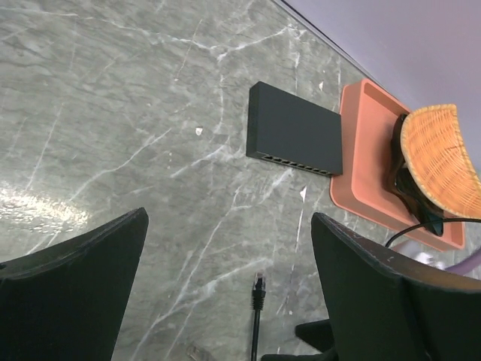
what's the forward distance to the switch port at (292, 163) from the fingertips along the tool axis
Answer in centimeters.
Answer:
Looks like 20.2 cm.
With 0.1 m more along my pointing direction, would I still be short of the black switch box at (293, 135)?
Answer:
yes
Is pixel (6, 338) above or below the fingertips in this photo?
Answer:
Pixel (6, 338) appears below the fingertips in the photo.
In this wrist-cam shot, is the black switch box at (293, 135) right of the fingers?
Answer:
yes
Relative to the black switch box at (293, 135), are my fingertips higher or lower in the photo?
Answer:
The fingertips are lower in the photo.
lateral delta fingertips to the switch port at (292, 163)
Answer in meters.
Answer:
About 0.078 m right, I think.
